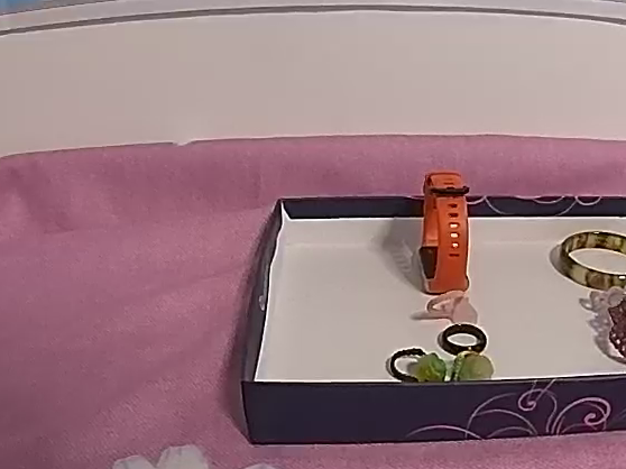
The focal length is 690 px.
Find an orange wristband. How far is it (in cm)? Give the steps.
Position in the image: (447, 214)
Endpoints: (444, 172), (444, 292)
Apparent span = 292 − 172 = 120 px
Physical span ≈ 6.4 cm
Depth = focal length × physical span / apparent span = 690 × 6.4 / 120 = 36.8 cm
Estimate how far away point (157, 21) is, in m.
0.453
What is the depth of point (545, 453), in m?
0.271
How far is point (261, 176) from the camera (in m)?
0.486
